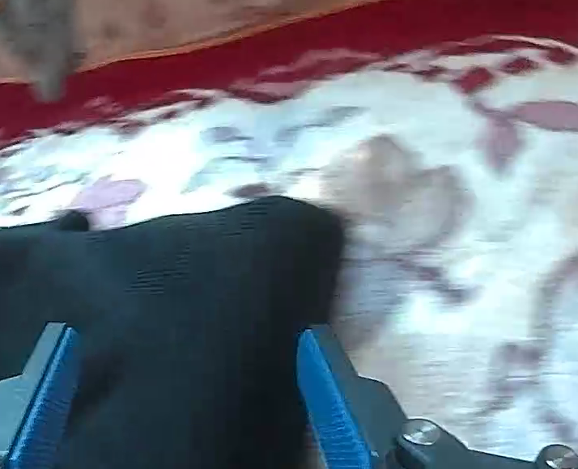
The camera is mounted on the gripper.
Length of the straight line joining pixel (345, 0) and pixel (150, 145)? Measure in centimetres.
around 21.0 centimetres
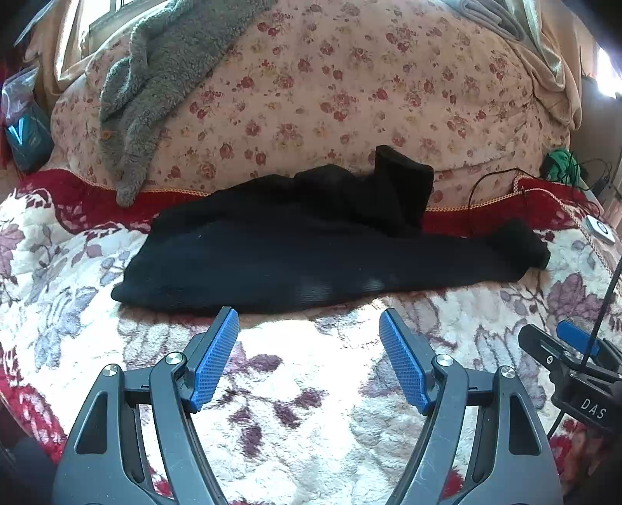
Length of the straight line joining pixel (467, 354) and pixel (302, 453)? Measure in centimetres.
around 17.5 centimetres
